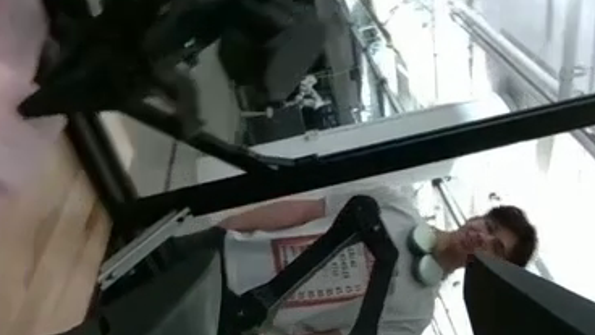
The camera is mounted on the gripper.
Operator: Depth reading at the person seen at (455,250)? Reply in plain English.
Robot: The camera sees the person seen at (455,250) at a depth of 1464 mm.
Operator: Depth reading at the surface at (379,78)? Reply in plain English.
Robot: The camera sees the surface at (379,78) at a depth of 5140 mm.
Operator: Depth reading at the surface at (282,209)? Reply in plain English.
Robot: The camera sees the surface at (282,209) at a depth of 1509 mm.
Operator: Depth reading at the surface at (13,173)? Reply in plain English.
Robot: The camera sees the surface at (13,173) at a depth of 388 mm.
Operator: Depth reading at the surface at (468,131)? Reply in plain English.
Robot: The camera sees the surface at (468,131) at a depth of 700 mm.
